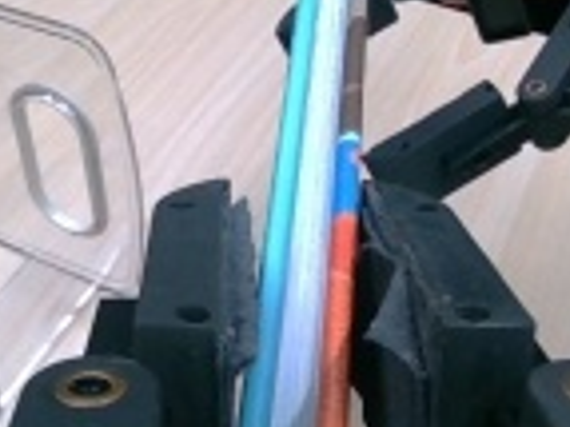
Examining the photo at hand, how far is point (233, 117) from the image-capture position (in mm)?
501

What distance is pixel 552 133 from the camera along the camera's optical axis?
0.231 metres

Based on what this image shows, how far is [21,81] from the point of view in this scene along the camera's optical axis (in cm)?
33.7

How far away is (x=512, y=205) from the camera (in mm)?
466

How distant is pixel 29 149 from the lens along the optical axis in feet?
1.169

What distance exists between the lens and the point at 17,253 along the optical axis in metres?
0.421

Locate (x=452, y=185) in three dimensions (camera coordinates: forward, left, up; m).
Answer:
(0.242, -0.045, 0.008)

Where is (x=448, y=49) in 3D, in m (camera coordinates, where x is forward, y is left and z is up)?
(0.564, -0.104, 0.105)

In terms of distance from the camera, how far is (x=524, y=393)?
7.8 cm

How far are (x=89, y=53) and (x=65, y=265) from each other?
135 millimetres

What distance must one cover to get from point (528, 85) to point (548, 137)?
0.050ft

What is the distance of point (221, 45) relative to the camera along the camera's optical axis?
549 mm

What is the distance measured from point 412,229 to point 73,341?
1.031 ft

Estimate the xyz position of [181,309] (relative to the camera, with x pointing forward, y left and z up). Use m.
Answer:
(0.080, 0.010, -0.009)

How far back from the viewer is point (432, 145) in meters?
0.233

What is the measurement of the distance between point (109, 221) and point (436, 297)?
0.303m
